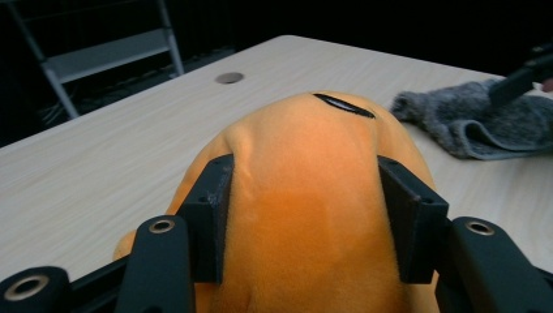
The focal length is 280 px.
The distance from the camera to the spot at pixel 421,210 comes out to 7.0 cm.
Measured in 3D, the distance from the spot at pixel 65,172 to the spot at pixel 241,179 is 32.3 cm.
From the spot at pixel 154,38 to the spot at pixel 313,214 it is 220.8 cm.
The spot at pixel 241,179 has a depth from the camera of 8.8 cm.
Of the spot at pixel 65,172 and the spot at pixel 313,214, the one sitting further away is the spot at pixel 65,172.
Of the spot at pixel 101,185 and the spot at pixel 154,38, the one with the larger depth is the spot at pixel 154,38.
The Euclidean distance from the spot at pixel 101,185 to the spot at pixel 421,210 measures 31.7 cm.
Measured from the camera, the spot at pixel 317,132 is 9.0 cm away.
